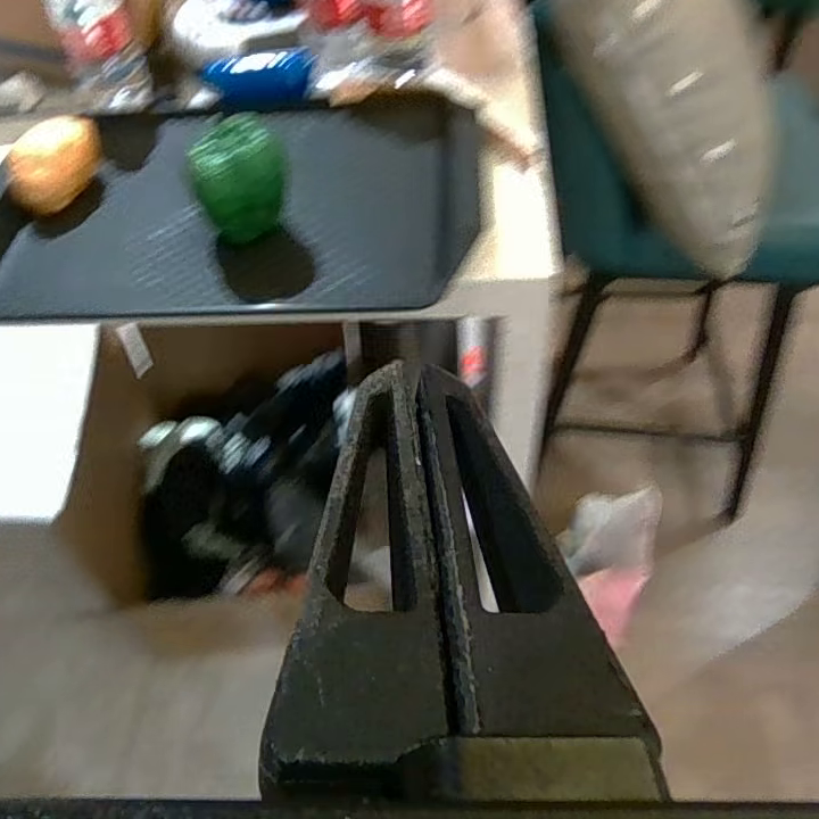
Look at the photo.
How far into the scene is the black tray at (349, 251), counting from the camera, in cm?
55.5 cm

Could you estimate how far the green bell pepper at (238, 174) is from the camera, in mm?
526 mm

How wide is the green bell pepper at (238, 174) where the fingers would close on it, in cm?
7.1 cm

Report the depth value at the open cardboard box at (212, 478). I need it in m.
1.238 m

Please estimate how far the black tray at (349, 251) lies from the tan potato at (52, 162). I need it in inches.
10.7 in

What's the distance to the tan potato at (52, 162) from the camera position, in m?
0.617 m

